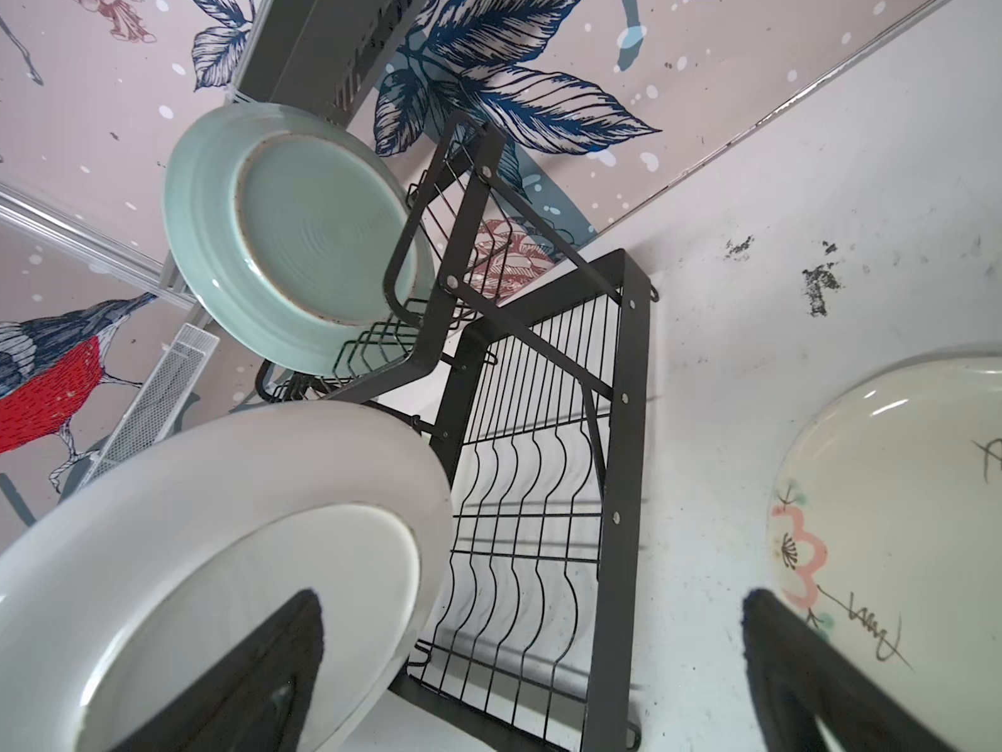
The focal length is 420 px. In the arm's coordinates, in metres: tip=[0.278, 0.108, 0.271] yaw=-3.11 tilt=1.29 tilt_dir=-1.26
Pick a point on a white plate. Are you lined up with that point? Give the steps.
White plate: at (956, 535)
Going straight down, the gripper lands at: (848, 693)
Offset right in the picture ≈ 0.079 m
Offset up in the picture ≈ 0.060 m
Picture right, in the arm's axes = (cos(yaw), sin(yaw)) = (cos(-3.11), sin(-3.11)) = (-1.000, -0.032)
Picture up, in the arm's axes = (-sin(yaw), cos(yaw)) = (0.032, -1.000)
Move = offset right * picture right + offset up * picture up = 0.079 * (-1.000, -0.032) + 0.060 * (0.032, -1.000) = (-0.077, -0.063) m
Target = tip + move = (0.278, 0.108) + (-0.077, -0.063) = (0.201, 0.045) m
Length of the move = sqrt((-0.077)^2 + (-0.063)^2) = 0.099 m
Lined up (within 0.02 m)? 0.099 >= 0.02, so no
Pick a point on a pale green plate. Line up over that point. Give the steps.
Pale green plate: at (285, 213)
Going straight down, the gripper lands at: (848, 693)
Offset right in the picture ≈ -0.154 m
Offset up in the picture ≈ 0.244 m
Picture right, in the arm's axes = (cos(yaw), sin(yaw)) = (cos(-3.11), sin(-3.11)) = (-1.000, -0.032)
Picture up, in the arm's axes = (-sin(yaw), cos(yaw)) = (0.032, -1.000)
Move = offset right * picture right + offset up * picture up = -0.154 * (-1.000, -0.032) + 0.244 * (0.032, -1.000) = (0.162, -0.239) m
Target = tip + move = (0.278, 0.108) + (0.162, -0.239) = (0.440, -0.131) m
Length of the move = sqrt(0.162^2 + (-0.239)^2) = 0.289 m
Lined up already (within 0.02 m)? 0.289 >= 0.02, so no
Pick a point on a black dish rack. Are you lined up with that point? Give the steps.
Black dish rack: at (519, 664)
Going straight down, the gripper lands at: (848, 693)
Offset right in the picture ≈ -0.255 m
Offset up in the picture ≈ 0.039 m
Picture right, in the arm's axes = (cos(yaw), sin(yaw)) = (cos(-3.11), sin(-3.11)) = (-1.000, -0.032)
Picture up, in the arm's axes = (-sin(yaw), cos(yaw)) = (0.032, -1.000)
Move = offset right * picture right + offset up * picture up = -0.255 * (-1.000, -0.032) + 0.039 * (0.032, -1.000) = (0.256, -0.031) m
Target = tip + move = (0.278, 0.108) + (0.256, -0.031) = (0.534, 0.077) m
Length of the move = sqrt(0.256^2 + (-0.031)^2) = 0.258 m
Lined up (within 0.02 m)? 0.258 >= 0.02, so no
